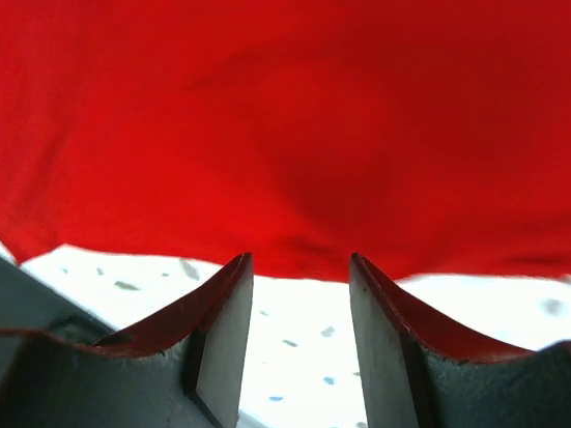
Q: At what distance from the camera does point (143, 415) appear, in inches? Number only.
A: 2.3
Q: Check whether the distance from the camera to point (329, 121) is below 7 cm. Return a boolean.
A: False
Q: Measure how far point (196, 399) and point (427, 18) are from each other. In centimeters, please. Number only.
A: 11.6
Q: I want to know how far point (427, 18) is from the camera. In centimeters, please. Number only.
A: 11.7
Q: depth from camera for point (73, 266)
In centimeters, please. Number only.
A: 27.1
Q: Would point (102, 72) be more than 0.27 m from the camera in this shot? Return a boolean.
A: False
